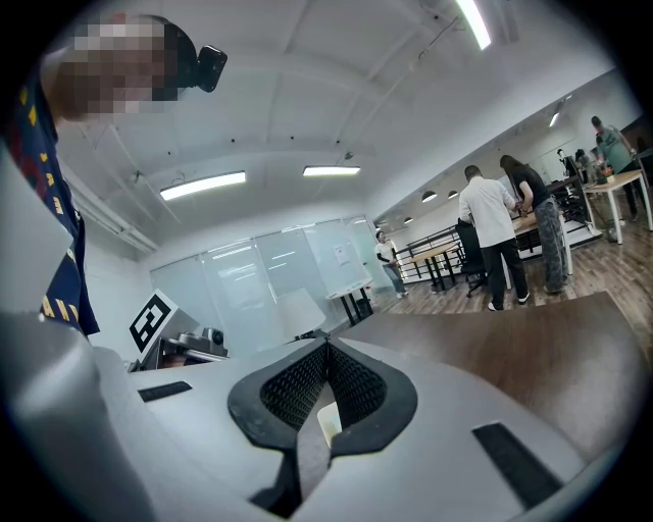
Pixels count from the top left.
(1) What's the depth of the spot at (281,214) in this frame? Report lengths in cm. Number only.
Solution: 319.4
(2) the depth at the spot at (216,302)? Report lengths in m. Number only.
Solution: 2.376
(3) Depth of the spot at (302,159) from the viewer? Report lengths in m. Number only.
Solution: 2.812
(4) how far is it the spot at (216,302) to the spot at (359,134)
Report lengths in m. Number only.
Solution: 4.369
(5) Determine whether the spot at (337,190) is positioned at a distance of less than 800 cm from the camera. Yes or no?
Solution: yes
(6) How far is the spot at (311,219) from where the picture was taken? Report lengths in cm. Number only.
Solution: 346.4
